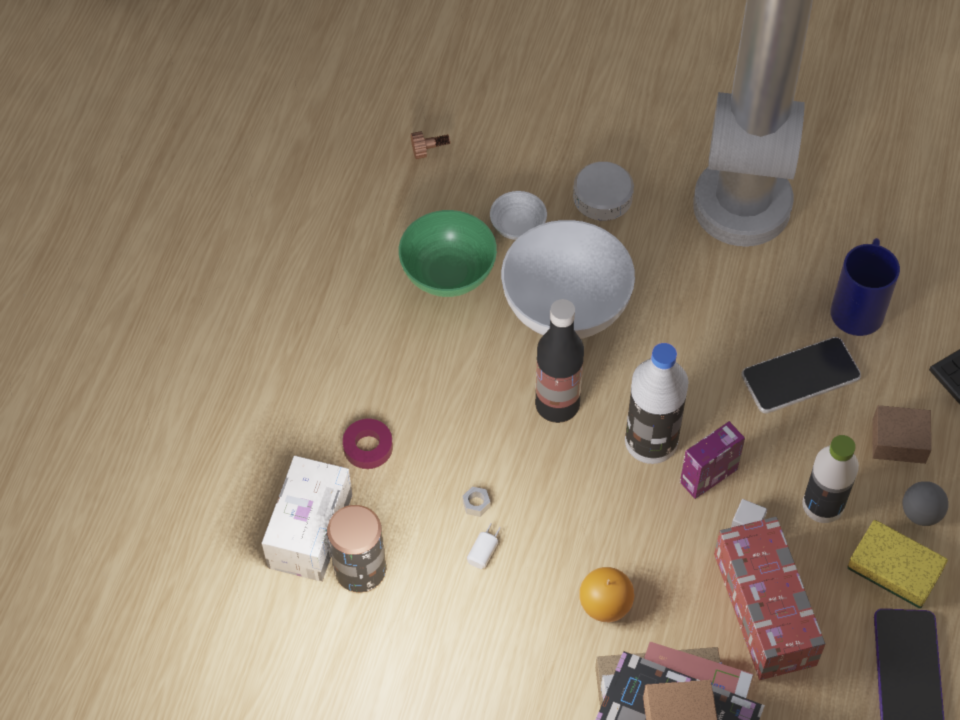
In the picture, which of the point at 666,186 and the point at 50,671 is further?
the point at 666,186

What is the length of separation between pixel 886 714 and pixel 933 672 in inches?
3.27

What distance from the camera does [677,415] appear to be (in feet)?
7.54

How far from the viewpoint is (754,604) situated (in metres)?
2.21

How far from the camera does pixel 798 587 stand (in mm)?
2219

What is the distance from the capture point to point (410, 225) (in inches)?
99.34

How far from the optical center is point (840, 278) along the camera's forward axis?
2.44 meters

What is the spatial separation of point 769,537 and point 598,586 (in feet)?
0.73

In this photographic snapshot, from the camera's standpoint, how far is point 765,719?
7.239ft

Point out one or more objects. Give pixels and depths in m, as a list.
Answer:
- ball [925, 503]: 2.296 m

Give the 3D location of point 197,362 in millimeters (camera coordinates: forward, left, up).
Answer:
(2475, 383, -3)

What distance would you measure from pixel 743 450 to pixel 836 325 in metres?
0.24

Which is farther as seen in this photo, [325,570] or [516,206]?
[516,206]

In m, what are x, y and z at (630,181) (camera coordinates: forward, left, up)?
(2.584, -0.213, 0.253)

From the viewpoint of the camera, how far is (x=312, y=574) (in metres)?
2.29

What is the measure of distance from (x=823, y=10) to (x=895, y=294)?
52.2 cm

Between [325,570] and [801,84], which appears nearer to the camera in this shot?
[325,570]

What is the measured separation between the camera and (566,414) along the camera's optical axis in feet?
7.90
